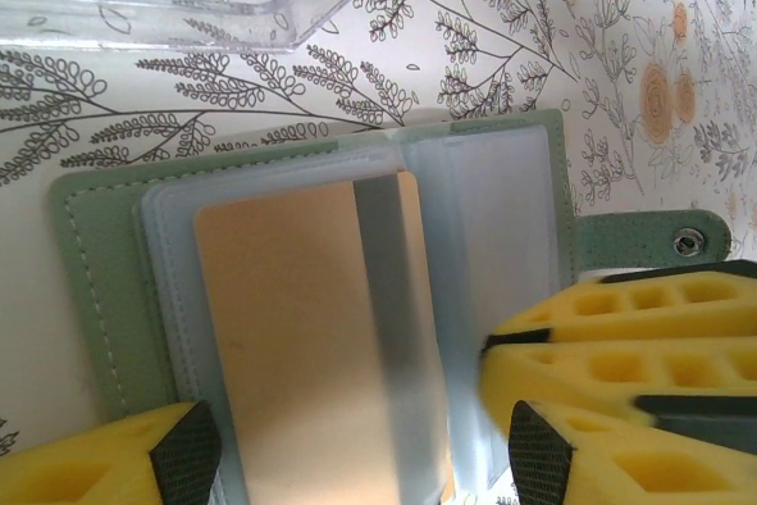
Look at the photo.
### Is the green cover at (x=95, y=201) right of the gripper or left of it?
left

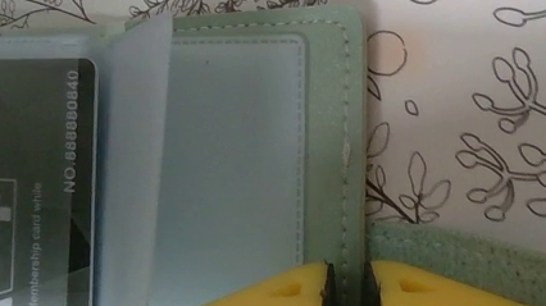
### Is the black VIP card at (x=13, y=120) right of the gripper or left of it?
left

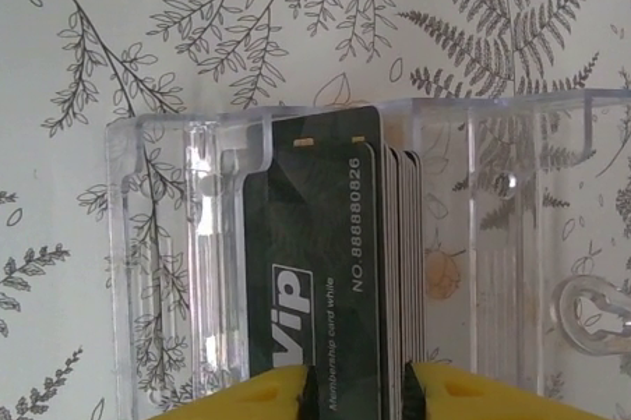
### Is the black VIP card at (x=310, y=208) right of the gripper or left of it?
left

